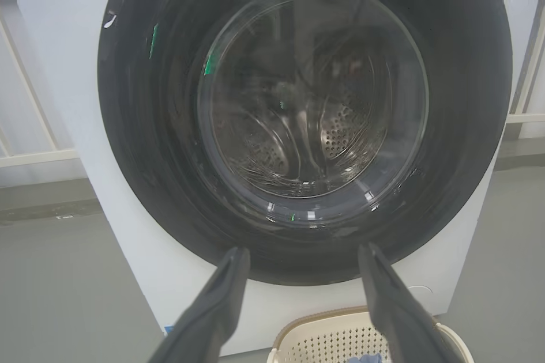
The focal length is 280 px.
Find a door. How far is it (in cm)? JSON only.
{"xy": [462, 173], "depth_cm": 37.6}
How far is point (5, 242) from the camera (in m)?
0.931
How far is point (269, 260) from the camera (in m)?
0.405
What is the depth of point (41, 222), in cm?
103.4
